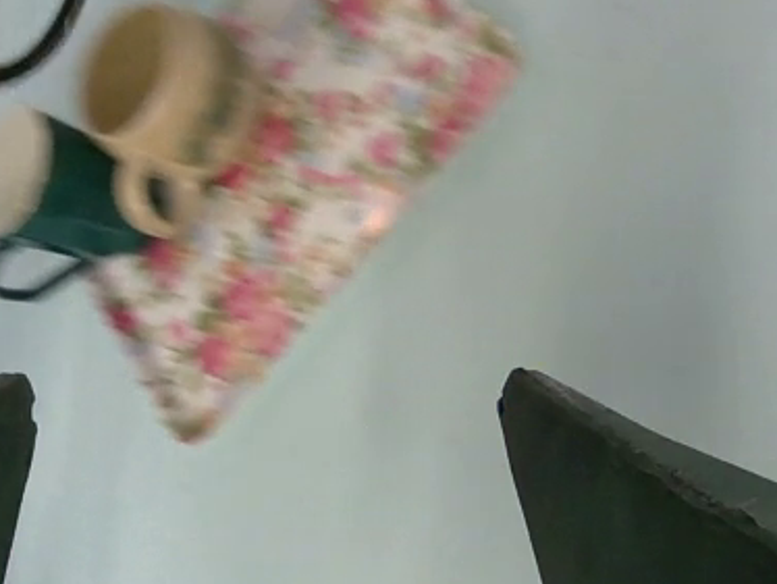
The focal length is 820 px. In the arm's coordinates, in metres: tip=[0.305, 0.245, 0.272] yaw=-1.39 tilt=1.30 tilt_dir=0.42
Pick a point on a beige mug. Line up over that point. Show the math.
Beige mug: at (169, 88)
Spot straight below the gripper: (675, 488)
Offset right in the image ≈ -0.196 m
Offset up in the image ≈ 0.221 m
Image right, in the arm's axes = (cos(yaw), sin(yaw)) = (cos(-1.39), sin(-1.39)) = (0.180, -0.984)
Image up, in the arm's axes = (-sin(yaw), cos(yaw)) = (0.984, 0.180)
Move = offset right × image right + offset up × image up = -0.196 × (0.180, -0.984) + 0.221 × (0.984, 0.180) = (0.182, 0.233) m
New position = tip + move = (0.305, 0.245) + (0.182, 0.233) = (0.487, 0.478) m
Length of the move = √(0.182² + 0.233²) = 0.296 m
Already lined up (within 0.02 m)? 0.296 ≥ 0.02, so no
